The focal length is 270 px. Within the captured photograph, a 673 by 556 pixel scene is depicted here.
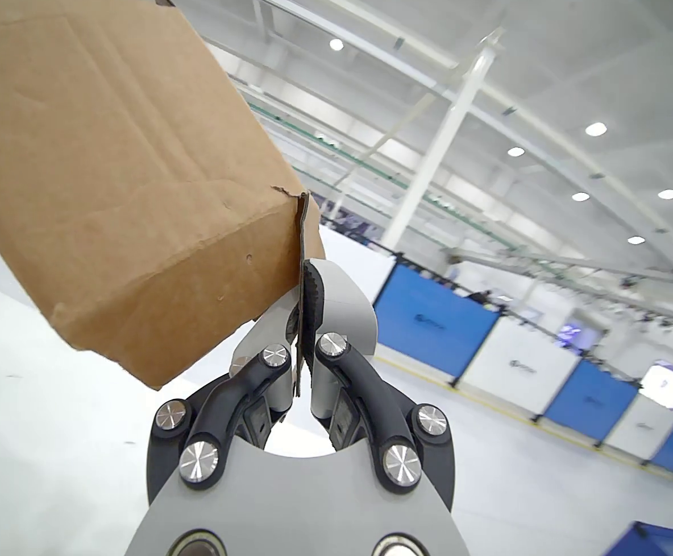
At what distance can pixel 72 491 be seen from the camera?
238 mm

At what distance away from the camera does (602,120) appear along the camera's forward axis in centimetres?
325.5

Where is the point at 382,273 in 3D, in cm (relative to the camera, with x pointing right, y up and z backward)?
(51.6, 4.5, -318.6)

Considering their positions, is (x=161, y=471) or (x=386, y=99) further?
(x=386, y=99)

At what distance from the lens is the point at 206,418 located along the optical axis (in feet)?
0.21

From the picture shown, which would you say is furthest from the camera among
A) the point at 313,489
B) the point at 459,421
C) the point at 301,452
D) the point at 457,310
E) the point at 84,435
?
the point at 457,310

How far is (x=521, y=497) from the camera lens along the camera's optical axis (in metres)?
1.83

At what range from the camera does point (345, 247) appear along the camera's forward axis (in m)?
3.04

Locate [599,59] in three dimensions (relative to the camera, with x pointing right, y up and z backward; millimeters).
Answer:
(2743, 2255, -2587)

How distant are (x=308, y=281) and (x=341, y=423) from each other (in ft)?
0.18

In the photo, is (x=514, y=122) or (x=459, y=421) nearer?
(x=459, y=421)

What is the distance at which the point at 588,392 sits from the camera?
12.084ft

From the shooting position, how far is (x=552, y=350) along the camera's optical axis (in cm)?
357.5

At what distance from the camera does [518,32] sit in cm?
275.4

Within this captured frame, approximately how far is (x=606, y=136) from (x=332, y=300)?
205.87 inches

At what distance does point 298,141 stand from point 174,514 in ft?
18.55

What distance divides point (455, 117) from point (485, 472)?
3.44m

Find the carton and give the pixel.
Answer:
(117, 170)
